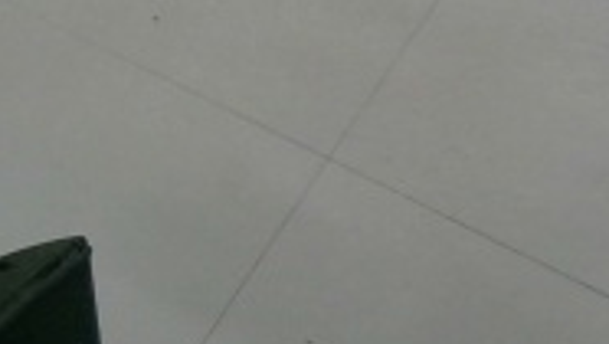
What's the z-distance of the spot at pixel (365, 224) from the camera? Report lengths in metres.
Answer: About 0.190 metres from the camera.
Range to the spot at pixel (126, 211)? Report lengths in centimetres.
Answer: It's about 20.4 centimetres away.
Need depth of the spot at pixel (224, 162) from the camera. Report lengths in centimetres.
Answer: Looks like 20.7 centimetres.
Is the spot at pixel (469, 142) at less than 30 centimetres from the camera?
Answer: Yep
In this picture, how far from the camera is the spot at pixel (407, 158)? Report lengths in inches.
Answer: Depth: 7.8 inches.
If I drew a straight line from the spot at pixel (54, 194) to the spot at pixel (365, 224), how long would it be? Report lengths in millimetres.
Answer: I get 90 millimetres.
